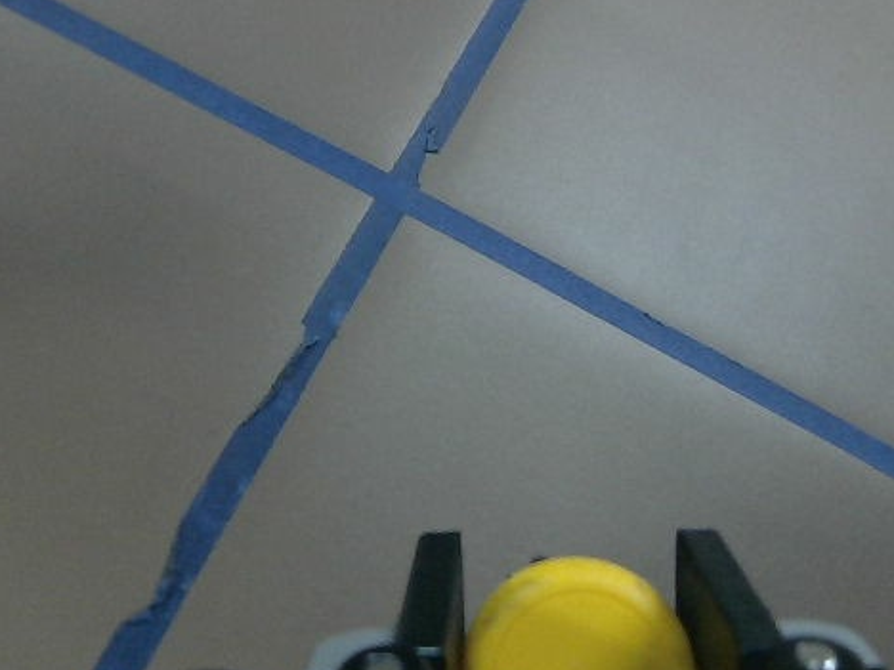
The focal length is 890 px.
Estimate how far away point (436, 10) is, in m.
0.306
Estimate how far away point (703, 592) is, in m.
0.125
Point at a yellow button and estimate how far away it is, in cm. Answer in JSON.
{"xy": [577, 642], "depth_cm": 12.5}
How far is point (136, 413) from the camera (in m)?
0.221
